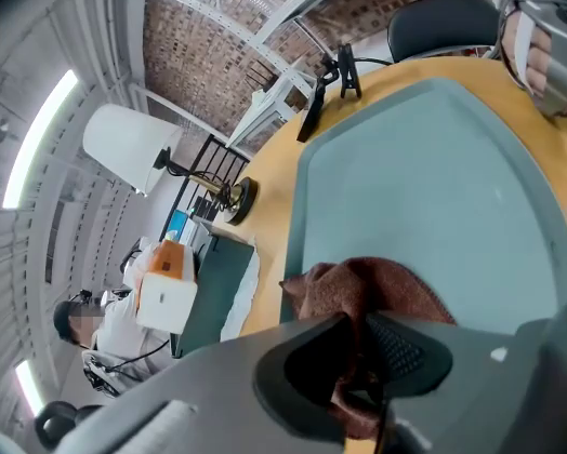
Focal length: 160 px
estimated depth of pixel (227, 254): 25 centimetres
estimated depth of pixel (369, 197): 15 centimetres
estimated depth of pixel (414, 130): 13 centimetres
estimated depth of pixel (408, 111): 14 centimetres
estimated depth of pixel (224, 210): 42 centimetres
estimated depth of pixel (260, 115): 94 centimetres
